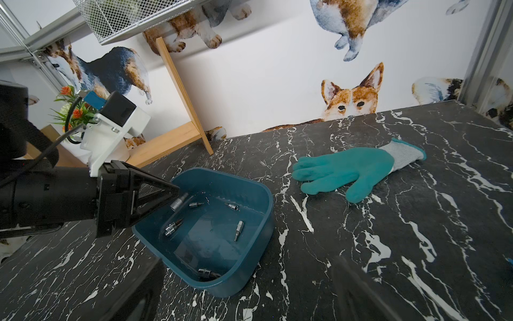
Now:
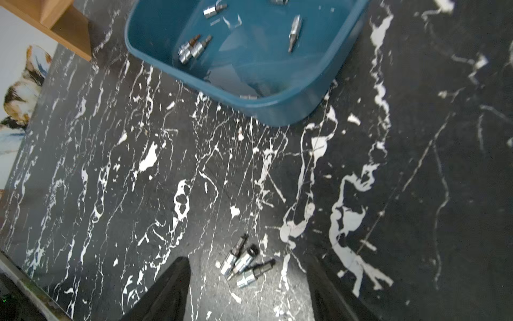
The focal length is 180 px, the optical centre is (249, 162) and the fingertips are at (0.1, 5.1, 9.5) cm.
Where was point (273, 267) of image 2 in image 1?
out of view
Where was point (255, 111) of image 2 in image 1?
[204, 288]
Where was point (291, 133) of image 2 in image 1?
[230, 303]
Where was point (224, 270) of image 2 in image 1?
out of view
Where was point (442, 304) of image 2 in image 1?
out of view
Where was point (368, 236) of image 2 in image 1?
out of view
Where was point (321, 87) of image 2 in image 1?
[247, 270]
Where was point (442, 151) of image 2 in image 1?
out of view
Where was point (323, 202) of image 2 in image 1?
out of view
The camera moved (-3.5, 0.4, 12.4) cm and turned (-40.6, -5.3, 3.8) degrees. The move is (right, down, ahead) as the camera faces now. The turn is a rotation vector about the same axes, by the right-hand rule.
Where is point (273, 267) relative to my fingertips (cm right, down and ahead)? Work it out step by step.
In image 1: out of view, so can't triangulate
Depth ≈ 15.6 cm
Right of the camera ≈ 2.2 cm
Down from the camera ≈ 8.5 cm
From the fingertips = (right, down, depth) - fingertips = (2.2, 8.5, 15.6) - (0.1, 5.1, 9.5) = (2.1, 3.4, 6.1) cm
Between the fingers? no
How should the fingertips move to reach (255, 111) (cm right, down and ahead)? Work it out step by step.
In image 1: (204, 288)
Lens distortion: small, but non-square pixels can throw off triangulation
Depth ≈ 13.0 cm
Right of the camera ≈ 0.4 cm
Down from the camera ≈ -3.5 cm
From the fingertips = (right, down, depth) - fingertips = (0.4, -3.5, 13.0) - (0.1, 5.1, 9.5) = (0.3, -8.6, 3.5) cm
Between the fingers? no
